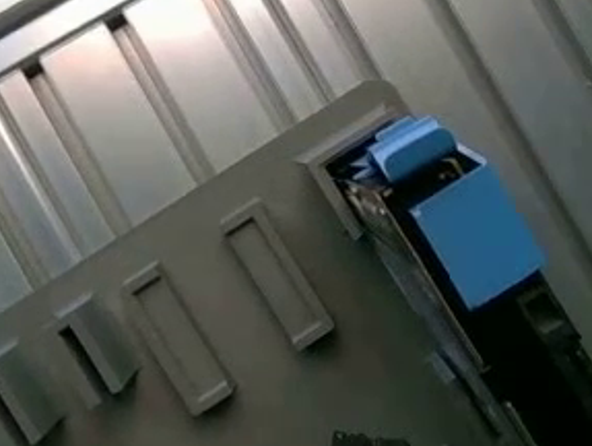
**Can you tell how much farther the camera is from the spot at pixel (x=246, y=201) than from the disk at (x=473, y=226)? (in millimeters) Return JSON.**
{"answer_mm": 150}

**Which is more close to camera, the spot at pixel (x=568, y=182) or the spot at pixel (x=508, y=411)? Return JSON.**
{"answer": "spot at pixel (x=508, y=411)"}

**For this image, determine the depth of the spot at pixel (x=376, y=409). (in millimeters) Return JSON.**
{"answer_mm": 335}

